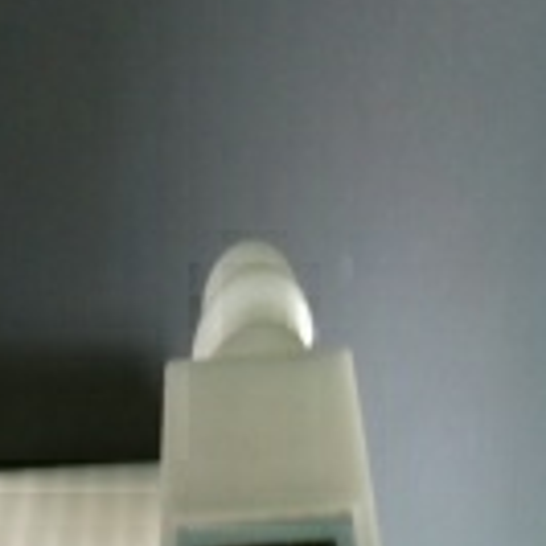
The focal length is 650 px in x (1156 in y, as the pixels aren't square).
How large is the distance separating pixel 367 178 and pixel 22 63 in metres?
0.10

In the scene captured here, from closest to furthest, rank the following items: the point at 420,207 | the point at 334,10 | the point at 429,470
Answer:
1. the point at 334,10
2. the point at 420,207
3. the point at 429,470

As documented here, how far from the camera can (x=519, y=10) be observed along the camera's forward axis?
19.6 cm

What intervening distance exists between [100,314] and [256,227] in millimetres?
50

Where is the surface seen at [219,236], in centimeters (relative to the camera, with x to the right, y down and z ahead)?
(-1.6, -0.6, 19.7)

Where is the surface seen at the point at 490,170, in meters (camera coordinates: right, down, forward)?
(0.068, -0.018, 0.208)

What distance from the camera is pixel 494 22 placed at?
0.643ft

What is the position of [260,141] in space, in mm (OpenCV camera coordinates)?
(-4, -22, 192)

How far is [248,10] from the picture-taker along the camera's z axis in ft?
0.59

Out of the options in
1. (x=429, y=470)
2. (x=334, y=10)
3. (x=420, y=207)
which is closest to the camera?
(x=334, y=10)

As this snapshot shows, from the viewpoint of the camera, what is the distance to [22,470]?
0.20 meters

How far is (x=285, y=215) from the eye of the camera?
199 millimetres

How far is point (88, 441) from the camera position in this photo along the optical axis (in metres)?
0.21

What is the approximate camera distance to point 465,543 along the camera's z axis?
0.25 m

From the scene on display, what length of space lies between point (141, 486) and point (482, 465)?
121mm

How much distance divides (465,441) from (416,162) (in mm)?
65

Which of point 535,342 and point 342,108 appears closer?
point 342,108

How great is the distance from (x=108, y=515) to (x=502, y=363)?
0.14 metres

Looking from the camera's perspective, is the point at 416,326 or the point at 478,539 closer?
the point at 416,326

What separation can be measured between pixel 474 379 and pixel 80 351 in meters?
0.13

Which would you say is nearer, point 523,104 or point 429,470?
point 523,104

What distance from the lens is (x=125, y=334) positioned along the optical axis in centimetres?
19.9

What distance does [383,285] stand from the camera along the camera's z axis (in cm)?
21.2
